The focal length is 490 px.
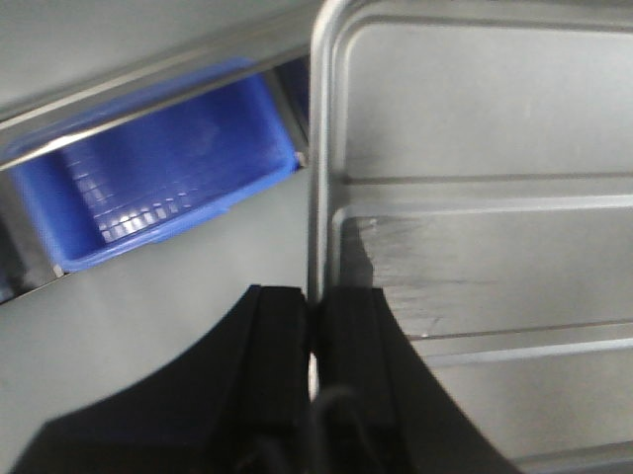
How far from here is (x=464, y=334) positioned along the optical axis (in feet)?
0.517

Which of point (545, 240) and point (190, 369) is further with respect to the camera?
point (545, 240)

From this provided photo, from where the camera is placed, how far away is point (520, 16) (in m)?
0.139

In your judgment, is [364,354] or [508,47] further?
[508,47]

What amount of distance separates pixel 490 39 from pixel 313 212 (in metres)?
0.071

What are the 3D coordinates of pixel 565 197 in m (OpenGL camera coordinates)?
(0.083, 0.005, -0.156)

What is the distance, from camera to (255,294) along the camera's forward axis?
106 millimetres

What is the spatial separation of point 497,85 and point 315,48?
0.057 m

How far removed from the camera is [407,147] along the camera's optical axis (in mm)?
140

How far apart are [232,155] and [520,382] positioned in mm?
732

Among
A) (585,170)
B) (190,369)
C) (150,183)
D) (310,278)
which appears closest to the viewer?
(190,369)

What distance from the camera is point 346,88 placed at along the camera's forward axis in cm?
13.1

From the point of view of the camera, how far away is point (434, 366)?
16.1 cm

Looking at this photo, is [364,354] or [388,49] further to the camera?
[388,49]

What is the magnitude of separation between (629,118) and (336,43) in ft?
0.317

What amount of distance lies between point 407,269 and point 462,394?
49mm

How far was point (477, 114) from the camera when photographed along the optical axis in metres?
0.143

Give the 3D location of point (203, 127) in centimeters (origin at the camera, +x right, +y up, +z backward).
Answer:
(-17.2, 14.8, -83.2)

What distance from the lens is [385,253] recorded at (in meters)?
0.145

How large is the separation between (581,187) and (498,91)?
4.3 cm

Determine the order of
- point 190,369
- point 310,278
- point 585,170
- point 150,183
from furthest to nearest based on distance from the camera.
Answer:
point 150,183 > point 585,170 > point 310,278 > point 190,369

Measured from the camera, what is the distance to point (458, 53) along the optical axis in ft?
0.452

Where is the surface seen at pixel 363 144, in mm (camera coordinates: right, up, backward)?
(16, 20, -136)
